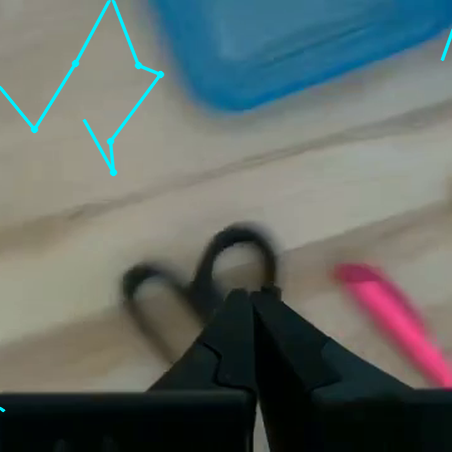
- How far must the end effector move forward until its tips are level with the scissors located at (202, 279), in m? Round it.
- 0.06 m.
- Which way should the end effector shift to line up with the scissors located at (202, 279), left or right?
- Going by the photo, left.
